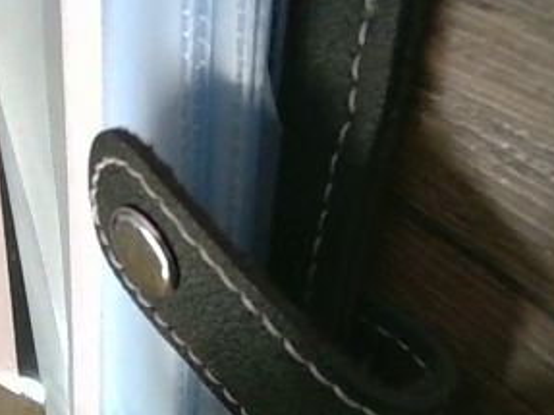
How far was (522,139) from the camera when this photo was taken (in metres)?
0.062

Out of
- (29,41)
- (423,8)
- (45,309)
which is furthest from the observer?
(45,309)

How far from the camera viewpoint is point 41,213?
10.6 centimetres

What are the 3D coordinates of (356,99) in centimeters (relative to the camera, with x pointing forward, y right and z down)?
(6.7, 0.7, -0.9)

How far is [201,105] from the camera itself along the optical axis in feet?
0.253

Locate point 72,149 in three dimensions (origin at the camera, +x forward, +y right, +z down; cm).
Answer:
(9.5, -2.7, -0.8)

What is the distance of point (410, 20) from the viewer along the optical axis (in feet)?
0.207

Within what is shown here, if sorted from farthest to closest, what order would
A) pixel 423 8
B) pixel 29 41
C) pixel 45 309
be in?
pixel 45 309 → pixel 29 41 → pixel 423 8

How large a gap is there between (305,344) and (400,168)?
0.018 metres

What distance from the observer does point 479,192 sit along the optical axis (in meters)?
0.067

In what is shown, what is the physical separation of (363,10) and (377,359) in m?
0.033

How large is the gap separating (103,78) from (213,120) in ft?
0.057

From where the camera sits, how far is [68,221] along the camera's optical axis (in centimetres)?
10.2

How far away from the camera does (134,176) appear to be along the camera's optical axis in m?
0.074

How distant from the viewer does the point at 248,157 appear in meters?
0.076

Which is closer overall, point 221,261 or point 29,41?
point 221,261

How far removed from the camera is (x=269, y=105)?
0.073m

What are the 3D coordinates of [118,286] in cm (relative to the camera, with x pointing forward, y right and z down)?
(10.0, -2.2, 1.1)

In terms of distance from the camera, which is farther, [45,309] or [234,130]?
[45,309]

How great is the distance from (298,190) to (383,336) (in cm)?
1.7

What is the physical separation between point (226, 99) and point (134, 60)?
0.014 metres

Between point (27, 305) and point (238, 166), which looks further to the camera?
point (27, 305)
